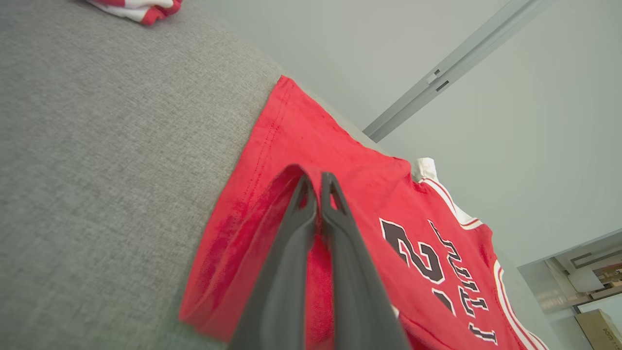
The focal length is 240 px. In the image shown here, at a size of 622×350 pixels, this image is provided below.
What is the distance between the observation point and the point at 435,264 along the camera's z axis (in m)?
0.24

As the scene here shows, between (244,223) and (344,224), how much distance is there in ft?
0.22

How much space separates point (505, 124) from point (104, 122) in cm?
86.1

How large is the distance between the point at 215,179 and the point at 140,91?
0.236 ft

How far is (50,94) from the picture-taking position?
108 mm

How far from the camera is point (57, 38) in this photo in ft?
0.41

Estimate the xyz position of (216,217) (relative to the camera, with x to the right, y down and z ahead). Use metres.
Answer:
(-0.050, 0.027, 0.124)

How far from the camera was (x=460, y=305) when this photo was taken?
0.709 feet

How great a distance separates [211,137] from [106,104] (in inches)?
2.22

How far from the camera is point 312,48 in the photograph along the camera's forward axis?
0.58 meters

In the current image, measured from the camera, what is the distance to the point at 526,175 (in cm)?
75.9

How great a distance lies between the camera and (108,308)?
0.269 ft

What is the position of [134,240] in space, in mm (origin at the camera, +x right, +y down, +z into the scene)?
(-75, 32, 98)

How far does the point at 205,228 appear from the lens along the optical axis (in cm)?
11.9

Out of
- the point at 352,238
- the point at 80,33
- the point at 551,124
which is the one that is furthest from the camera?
the point at 551,124

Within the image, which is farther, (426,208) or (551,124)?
(551,124)

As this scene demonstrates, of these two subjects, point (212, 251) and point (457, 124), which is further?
point (457, 124)

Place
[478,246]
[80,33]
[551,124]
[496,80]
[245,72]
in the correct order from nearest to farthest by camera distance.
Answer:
[80,33]
[245,72]
[478,246]
[496,80]
[551,124]

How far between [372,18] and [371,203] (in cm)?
48.2

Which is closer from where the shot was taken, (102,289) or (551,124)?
(102,289)

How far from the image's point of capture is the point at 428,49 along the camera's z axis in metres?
0.56

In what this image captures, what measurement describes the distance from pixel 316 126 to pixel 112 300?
20.8 centimetres

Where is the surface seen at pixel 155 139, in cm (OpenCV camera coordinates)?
(-8.6, -1.5, 13.0)
